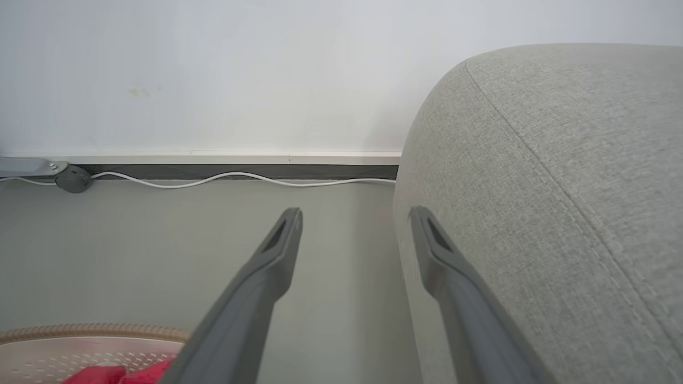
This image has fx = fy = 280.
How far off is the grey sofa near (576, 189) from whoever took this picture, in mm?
119 mm

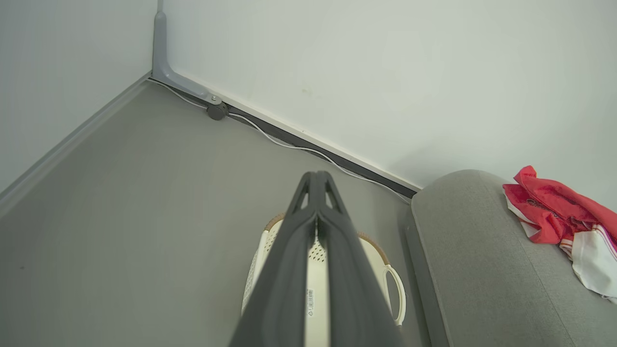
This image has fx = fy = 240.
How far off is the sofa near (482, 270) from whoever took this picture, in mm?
443 mm

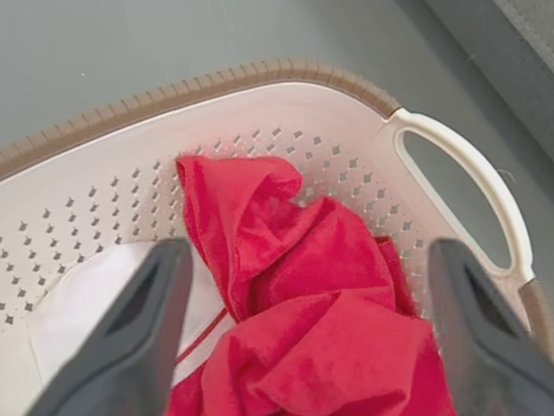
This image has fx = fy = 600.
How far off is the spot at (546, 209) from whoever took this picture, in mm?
452 mm

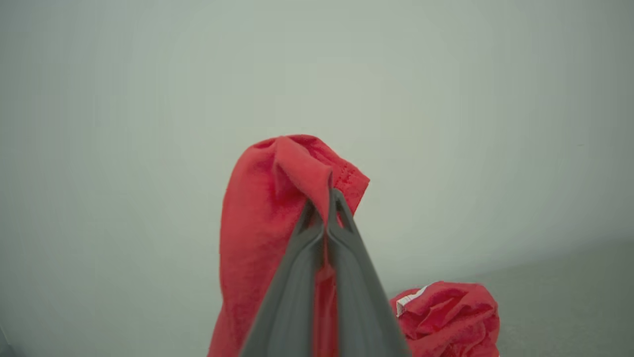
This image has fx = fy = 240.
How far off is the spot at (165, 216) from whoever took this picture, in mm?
441 mm

